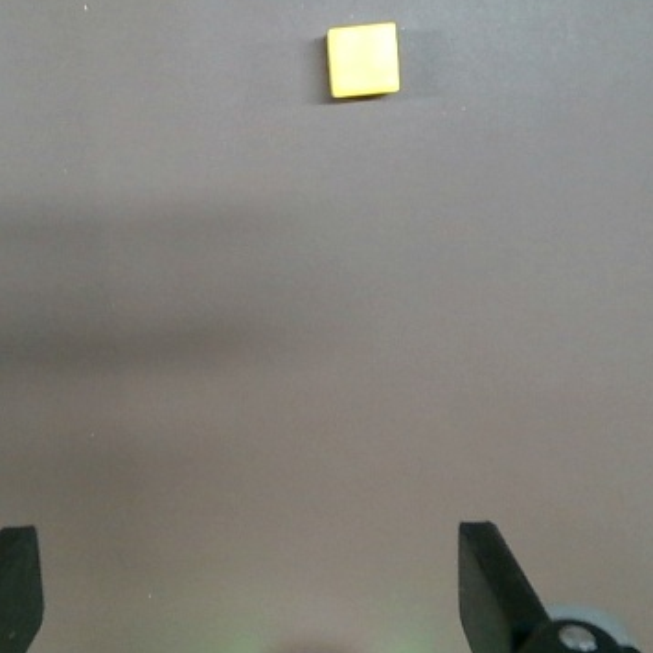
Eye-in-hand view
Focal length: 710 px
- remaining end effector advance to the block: 0.392 metres
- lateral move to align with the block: 0.064 metres to the right
